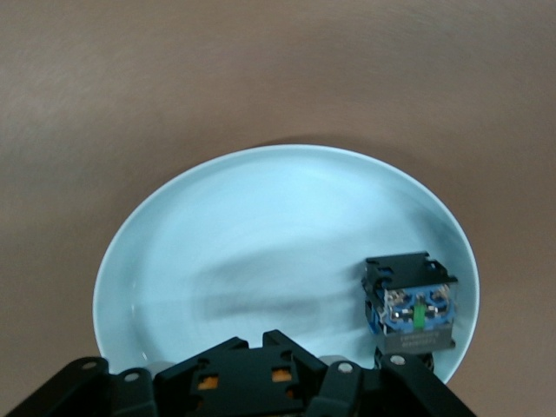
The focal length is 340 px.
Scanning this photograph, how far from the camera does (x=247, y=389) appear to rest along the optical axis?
97 mm

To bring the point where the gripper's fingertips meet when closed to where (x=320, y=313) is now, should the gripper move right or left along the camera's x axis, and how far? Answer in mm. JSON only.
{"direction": "right", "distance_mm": 31}

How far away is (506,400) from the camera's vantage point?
21.5 cm

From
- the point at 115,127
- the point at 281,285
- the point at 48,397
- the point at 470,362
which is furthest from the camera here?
the point at 470,362

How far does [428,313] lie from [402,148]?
7.5cm

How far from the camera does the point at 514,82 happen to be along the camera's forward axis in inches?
5.68

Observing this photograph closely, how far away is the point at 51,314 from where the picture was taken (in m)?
0.17

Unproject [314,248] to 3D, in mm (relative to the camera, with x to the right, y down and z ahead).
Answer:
(17, 18, 166)

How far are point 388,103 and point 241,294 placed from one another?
4.54 inches

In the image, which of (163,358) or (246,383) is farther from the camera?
(163,358)

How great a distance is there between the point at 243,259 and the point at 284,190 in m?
0.04

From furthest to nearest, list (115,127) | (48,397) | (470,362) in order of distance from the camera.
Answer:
(470,362)
(115,127)
(48,397)

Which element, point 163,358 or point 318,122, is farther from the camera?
point 163,358

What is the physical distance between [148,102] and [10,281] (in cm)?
11.6

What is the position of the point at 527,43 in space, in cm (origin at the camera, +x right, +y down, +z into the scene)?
(10.3, -7.0, 13.9)

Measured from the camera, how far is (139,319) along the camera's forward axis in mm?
172

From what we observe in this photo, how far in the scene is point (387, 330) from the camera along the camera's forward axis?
150 millimetres

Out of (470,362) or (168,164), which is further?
(470,362)

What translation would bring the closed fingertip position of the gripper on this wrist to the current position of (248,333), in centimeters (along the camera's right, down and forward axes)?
(-0.8, 0.4, 1.9)

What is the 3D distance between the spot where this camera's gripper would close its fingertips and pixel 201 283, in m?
0.04

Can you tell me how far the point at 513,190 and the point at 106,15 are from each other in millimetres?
195

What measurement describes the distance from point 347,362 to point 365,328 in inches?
2.87

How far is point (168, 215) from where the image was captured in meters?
0.15

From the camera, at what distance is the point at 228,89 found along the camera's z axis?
140 millimetres

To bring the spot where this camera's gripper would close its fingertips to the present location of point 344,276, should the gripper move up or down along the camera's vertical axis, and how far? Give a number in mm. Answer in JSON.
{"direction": "up", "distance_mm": 29}

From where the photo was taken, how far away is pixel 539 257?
178mm

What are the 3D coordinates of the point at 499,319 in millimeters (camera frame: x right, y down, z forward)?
(126, 62, 192)
